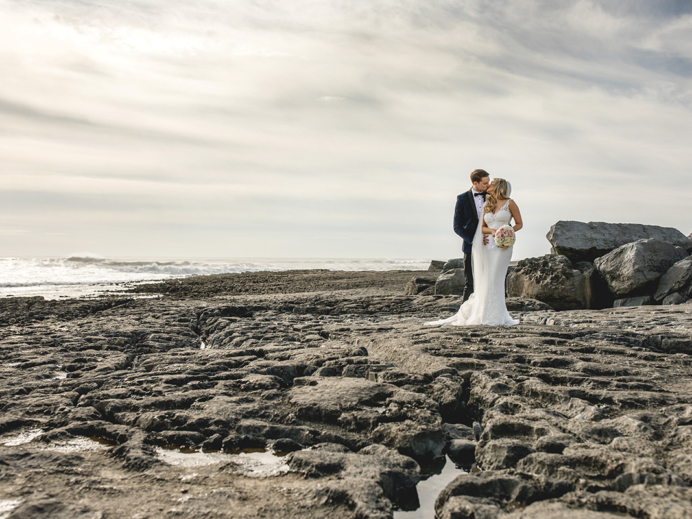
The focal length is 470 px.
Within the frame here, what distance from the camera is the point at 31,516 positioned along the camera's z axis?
233 cm

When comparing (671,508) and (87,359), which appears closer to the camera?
(671,508)

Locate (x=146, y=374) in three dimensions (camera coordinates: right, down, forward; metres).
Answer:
(-1.99, 1.15, 4.74)

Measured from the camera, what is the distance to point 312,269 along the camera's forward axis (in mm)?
36506

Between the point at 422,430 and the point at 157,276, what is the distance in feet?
107

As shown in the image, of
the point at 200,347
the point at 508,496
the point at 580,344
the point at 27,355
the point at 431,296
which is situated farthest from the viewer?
the point at 431,296

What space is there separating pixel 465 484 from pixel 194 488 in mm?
1463

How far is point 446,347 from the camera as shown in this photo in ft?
16.3

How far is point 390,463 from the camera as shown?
282 cm

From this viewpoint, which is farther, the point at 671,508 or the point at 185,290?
the point at 185,290

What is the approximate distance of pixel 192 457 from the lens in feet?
10.1

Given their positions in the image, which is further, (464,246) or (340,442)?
(464,246)

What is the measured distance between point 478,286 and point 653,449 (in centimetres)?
484

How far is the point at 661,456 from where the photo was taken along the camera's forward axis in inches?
97.6

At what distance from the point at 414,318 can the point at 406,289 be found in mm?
4048

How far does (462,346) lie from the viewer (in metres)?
5.01

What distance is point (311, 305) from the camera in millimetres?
10842

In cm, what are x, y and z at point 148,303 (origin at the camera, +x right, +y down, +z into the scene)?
(-513, 114, 1243)

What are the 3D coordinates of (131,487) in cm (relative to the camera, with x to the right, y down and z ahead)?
(-118, 126, 263)

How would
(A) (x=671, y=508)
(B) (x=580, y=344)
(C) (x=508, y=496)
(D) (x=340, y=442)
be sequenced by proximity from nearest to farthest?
(A) (x=671, y=508)
(C) (x=508, y=496)
(D) (x=340, y=442)
(B) (x=580, y=344)

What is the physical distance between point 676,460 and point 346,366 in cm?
275

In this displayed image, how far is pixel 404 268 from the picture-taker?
160ft

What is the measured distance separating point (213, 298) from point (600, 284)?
1069cm
